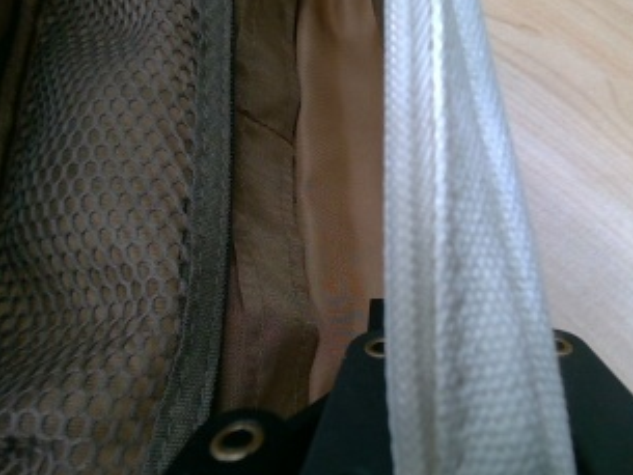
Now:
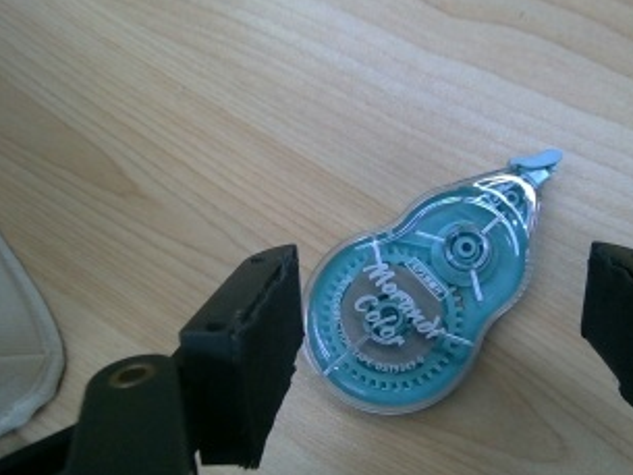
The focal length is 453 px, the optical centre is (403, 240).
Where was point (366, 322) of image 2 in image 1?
out of view
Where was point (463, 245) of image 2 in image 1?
out of view
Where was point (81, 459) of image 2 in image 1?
on the gripper
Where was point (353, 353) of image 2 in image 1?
out of view
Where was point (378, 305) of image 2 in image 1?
out of view
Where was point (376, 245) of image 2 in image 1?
out of view
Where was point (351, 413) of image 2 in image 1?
out of view
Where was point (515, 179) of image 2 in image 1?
out of view
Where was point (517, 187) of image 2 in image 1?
out of view
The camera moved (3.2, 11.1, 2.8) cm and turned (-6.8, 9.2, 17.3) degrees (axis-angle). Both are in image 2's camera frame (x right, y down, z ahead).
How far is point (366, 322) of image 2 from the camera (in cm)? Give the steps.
In image 1: out of view, so can't triangulate
Estimated depth ≈ 12.4 cm
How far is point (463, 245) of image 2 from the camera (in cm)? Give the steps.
In image 1: out of view, so can't triangulate
Estimated depth ≈ 13.0 cm
